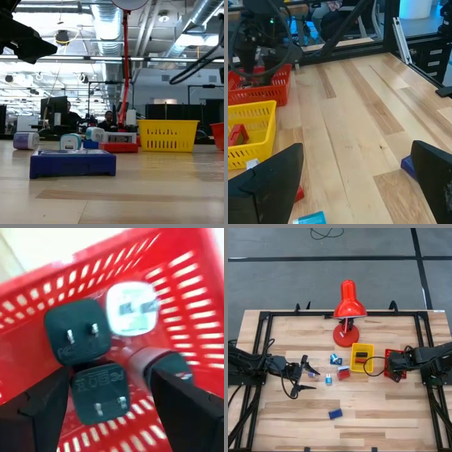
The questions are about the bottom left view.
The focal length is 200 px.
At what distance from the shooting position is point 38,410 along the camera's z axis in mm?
60

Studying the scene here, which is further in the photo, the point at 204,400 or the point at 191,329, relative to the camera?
the point at 191,329

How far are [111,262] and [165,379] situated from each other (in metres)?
0.068

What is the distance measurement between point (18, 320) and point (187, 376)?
107mm

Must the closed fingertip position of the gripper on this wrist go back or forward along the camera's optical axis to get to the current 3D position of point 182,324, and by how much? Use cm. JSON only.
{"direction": "forward", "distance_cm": 4.2}

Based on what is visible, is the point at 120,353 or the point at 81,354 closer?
the point at 81,354

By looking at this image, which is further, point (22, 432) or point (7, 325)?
point (7, 325)

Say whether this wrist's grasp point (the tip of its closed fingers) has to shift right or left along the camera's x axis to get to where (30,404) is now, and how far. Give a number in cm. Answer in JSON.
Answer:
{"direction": "left", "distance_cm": 2.6}

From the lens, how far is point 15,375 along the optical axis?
13.3 cm

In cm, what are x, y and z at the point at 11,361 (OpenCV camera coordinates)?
(-6.9, 1.5, 13.2)

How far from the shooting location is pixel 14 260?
130 millimetres

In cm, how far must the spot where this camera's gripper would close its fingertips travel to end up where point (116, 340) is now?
4.1

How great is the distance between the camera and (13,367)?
0.132 meters

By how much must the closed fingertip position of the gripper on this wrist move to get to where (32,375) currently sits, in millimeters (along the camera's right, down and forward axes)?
(-55, 6, 27)

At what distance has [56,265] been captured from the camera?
8.7cm

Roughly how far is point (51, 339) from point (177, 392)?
6.1 centimetres

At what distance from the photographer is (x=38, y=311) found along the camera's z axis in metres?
0.126

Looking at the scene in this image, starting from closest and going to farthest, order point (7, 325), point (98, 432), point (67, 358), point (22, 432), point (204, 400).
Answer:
point (22, 432), point (204, 400), point (67, 358), point (7, 325), point (98, 432)

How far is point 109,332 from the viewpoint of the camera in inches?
4.10

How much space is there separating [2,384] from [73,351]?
68mm

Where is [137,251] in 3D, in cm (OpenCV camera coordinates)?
(1.4, -5.0, 11.7)

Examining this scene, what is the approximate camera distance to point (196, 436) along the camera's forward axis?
0.231ft

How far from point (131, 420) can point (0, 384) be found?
0.095 metres

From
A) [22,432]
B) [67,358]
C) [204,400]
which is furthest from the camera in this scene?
[67,358]

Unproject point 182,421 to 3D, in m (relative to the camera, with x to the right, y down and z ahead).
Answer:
(0.026, 0.031, 0.078)

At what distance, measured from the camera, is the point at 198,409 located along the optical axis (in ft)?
0.227

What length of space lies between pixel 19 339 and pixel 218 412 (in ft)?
0.393
